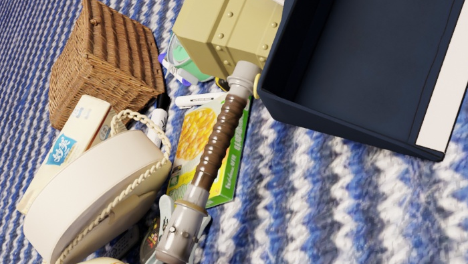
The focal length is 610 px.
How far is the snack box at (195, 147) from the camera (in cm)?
85.7
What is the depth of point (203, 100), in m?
0.939
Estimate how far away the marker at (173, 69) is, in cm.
107.1
